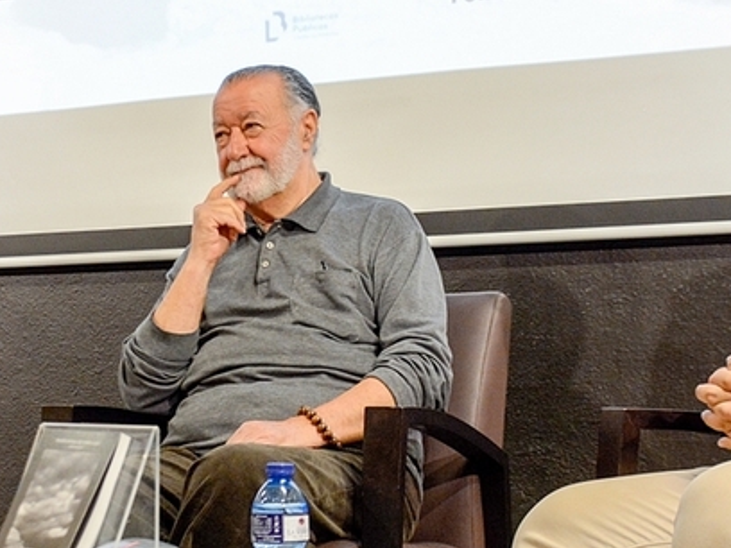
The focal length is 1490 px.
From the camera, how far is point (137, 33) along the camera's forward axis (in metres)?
3.11

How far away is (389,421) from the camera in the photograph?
2050 mm

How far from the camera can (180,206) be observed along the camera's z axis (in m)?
3.05

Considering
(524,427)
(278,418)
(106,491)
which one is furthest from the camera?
(524,427)

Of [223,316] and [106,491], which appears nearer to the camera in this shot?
[106,491]

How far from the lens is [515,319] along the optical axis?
2839 millimetres

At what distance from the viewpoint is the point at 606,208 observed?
275 centimetres

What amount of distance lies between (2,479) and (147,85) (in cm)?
92

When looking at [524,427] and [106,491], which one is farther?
[524,427]

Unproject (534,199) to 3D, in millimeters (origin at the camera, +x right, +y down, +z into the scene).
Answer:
(308, -136, 2799)

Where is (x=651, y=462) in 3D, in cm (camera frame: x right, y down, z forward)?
(51, 34, 274)

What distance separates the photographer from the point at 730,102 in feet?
8.78

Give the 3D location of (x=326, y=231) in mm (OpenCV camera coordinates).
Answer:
(-67, -72, 2554)

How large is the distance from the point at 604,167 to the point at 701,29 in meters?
0.29

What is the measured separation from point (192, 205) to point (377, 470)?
1153 mm

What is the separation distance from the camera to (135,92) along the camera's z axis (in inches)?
122

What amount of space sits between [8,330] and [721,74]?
5.16ft

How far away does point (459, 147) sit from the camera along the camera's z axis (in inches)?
113

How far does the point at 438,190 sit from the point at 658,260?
431 mm

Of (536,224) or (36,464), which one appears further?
(536,224)

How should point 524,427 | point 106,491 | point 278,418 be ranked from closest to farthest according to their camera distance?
point 106,491 < point 278,418 < point 524,427

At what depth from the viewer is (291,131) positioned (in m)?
2.59

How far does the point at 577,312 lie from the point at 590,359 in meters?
0.09
